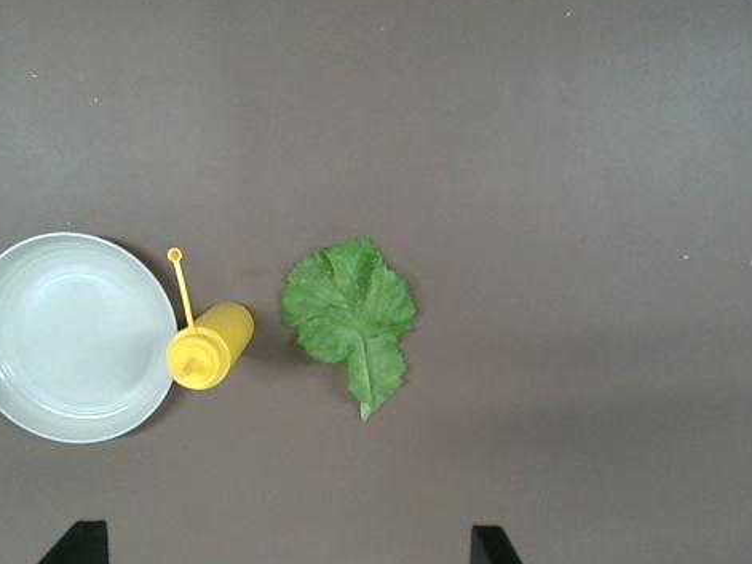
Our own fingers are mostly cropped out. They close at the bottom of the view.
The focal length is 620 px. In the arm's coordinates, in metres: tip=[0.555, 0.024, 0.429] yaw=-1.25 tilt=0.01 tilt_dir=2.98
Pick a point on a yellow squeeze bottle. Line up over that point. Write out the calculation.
Yellow squeeze bottle: at (201, 352)
Where the gripper would land: (322, 323)
Error right in the picture: about -0.083 m
Error up in the picture: about -0.001 m
Picture right, in the arm's axes = (cos(yaw), sin(yaw)) = (cos(-1.25), sin(-1.25)) = (0.315, -0.949)
Picture up, in the arm's axes = (-sin(yaw), cos(yaw)) = (0.949, 0.315)
Move = error right * picture right + error up * picture up = -0.083 * (0.315, -0.949) + (-0.001) * (0.949, 0.315) = (-0.027, 0.078) m
New position = tip + move = (0.555, 0.024) + (-0.027, 0.078) = (0.528, 0.102) m
Distance to move = sqrt((-0.027)^2 + 0.078^2) = 0.083 m
Lined up before the move (within 0.02 m)? 0.083 >= 0.02, so no
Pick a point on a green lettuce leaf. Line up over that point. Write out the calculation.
Green lettuce leaf: at (348, 307)
Where the gripper would land: (322, 323)
Error right in the picture: about 0.024 m
Error up in the picture: about 0.014 m
Picture right, in the arm's axes = (cos(yaw), sin(yaw)) = (cos(-1.25), sin(-1.25)) = (0.315, -0.949)
Picture up, in the arm's axes = (-sin(yaw), cos(yaw)) = (0.949, 0.315)
Move = error right * picture right + error up * picture up = 0.024 * (0.315, -0.949) + 0.014 * (0.949, 0.315) = (0.021, -0.018) m
New position = tip + move = (0.555, 0.024) + (0.021, -0.018) = (0.576, 0.006) m
Distance to move = sqrt(0.021^2 + (-0.018)^2) = 0.028 m
Lined up before the move (within 0.02 m)? 0.028 >= 0.02, so no
